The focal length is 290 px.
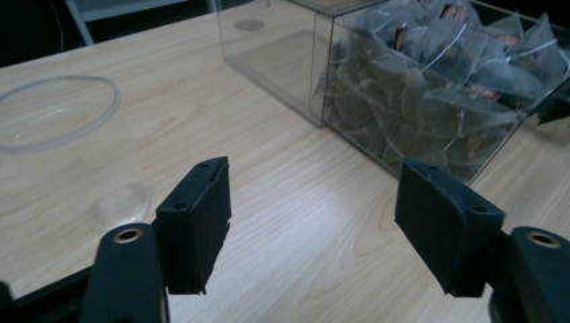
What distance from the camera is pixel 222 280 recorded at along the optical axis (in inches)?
7.41

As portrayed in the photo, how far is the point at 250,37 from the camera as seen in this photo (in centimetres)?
31.2

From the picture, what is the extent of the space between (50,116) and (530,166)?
0.381 m

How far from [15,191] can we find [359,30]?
0.301m

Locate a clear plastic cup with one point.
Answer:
[63,155]

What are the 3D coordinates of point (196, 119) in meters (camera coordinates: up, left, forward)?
(0.044, 0.092, 0.303)

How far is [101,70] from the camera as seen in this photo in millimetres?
368

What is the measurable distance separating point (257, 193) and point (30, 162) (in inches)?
5.61

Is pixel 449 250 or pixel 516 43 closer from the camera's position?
pixel 449 250

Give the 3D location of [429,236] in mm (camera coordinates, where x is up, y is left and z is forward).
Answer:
(-21, -40, 81)

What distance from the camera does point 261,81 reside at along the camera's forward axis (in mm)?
339

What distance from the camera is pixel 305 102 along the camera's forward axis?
0.957ft

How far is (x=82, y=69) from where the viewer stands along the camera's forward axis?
1.216ft

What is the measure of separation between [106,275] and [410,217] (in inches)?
3.20

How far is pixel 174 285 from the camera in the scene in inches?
2.89

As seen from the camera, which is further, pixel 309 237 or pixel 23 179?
pixel 23 179

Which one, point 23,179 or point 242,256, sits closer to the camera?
point 242,256

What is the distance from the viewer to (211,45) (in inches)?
16.64
